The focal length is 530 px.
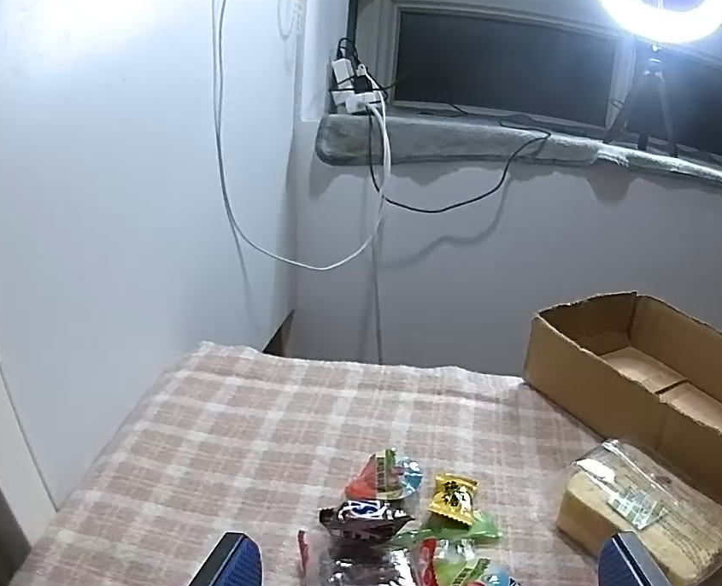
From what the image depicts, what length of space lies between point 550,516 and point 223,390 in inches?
10.89

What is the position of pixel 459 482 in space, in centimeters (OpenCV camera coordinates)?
(6.3, 12.2, 32.1)

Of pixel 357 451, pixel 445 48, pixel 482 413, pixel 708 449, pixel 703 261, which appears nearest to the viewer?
pixel 708 449

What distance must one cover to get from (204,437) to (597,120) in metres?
1.496

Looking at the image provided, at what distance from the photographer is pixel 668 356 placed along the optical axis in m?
0.467

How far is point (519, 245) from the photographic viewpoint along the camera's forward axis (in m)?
0.816

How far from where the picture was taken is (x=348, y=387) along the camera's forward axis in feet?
1.423

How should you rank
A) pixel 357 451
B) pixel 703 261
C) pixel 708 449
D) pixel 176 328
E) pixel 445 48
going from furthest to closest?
1. pixel 445 48
2. pixel 703 261
3. pixel 176 328
4. pixel 357 451
5. pixel 708 449

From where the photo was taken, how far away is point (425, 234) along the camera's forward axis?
839mm

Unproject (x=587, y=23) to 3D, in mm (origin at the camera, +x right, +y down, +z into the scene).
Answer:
(618, -832, 1306)

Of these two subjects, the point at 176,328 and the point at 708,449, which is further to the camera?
the point at 176,328

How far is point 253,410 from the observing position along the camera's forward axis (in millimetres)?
402

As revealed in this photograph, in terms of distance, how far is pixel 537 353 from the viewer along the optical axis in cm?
42.2

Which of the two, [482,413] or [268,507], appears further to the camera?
[482,413]

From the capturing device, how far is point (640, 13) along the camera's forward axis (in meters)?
0.699

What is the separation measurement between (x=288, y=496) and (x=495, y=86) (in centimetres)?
145.0

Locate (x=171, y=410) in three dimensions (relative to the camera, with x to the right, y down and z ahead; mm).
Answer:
(-155, 88, 397)

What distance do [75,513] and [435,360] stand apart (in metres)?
0.699

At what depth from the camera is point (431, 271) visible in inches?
33.76

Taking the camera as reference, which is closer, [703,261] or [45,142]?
[45,142]

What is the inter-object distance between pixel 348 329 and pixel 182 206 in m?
0.479

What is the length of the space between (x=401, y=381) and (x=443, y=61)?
130.5 cm

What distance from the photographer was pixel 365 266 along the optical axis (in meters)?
0.874
